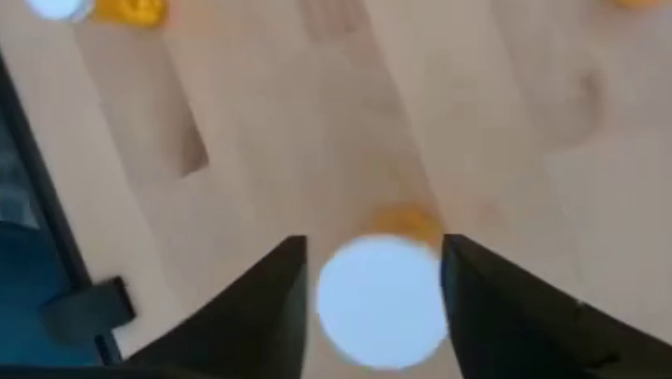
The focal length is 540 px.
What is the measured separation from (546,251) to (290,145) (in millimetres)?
119

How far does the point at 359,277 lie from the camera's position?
177 mm

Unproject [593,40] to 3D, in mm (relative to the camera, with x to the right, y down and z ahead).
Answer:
(100, -58, 207)

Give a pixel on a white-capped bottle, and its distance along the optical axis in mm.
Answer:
(381, 297), 177 mm

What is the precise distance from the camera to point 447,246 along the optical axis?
0.347 feet

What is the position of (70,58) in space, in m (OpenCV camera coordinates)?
(-0.134, -0.066, 0.260)

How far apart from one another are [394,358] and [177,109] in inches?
6.00

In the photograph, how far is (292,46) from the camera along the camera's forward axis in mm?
234

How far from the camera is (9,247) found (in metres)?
0.498

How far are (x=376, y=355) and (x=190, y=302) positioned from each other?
126mm

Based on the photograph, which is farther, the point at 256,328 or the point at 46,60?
the point at 46,60

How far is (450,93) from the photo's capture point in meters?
0.223

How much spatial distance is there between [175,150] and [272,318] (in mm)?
203

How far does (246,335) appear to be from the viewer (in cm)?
6.5

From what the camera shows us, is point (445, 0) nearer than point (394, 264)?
No

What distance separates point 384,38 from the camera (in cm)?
22.4

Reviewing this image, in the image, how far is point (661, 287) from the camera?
0.219 meters

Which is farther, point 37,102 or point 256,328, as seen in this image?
point 37,102
